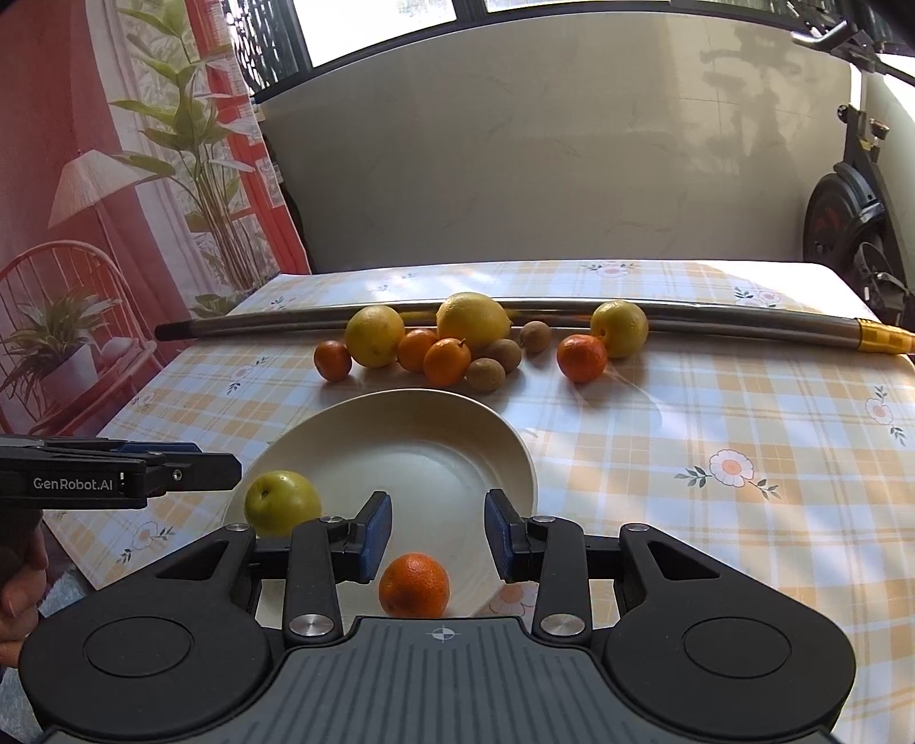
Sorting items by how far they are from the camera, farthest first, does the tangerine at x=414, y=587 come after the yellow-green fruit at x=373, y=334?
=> yes
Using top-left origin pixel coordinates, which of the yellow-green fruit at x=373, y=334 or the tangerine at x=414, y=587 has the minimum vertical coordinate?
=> the yellow-green fruit
